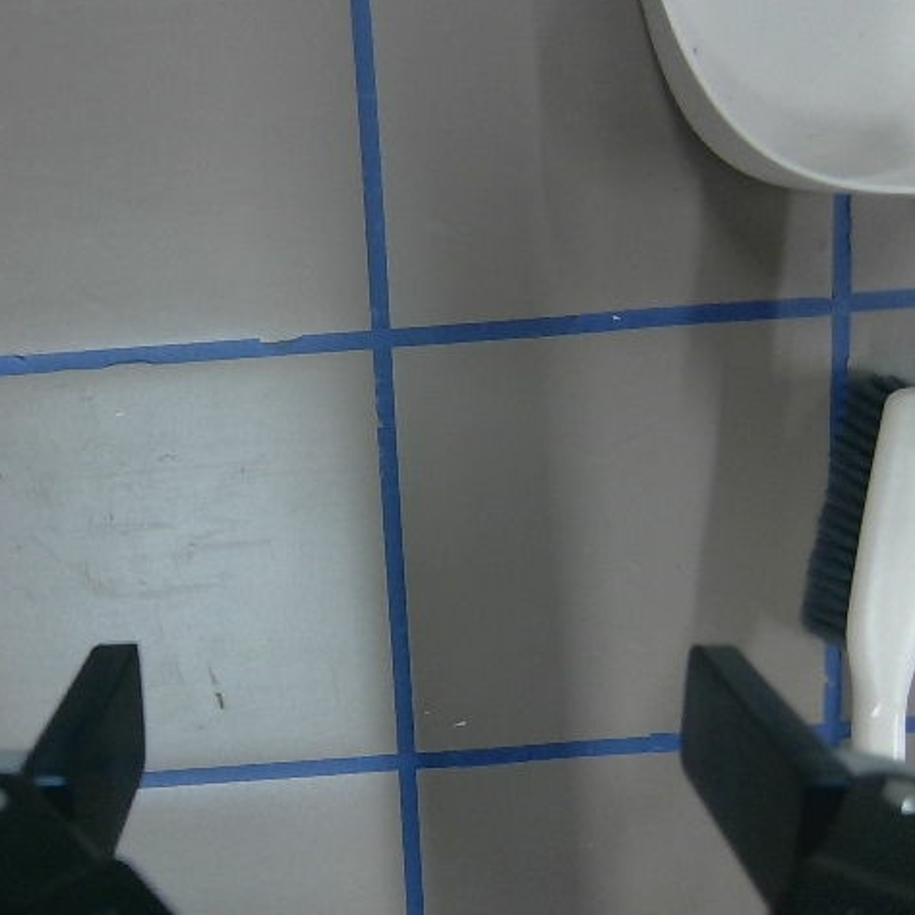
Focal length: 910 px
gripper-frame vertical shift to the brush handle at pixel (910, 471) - Down: 3 cm.
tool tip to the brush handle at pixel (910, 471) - 37 cm.
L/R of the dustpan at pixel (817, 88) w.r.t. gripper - Right.
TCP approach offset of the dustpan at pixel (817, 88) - 33 cm.
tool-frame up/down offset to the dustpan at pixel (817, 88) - Up: 15 cm.
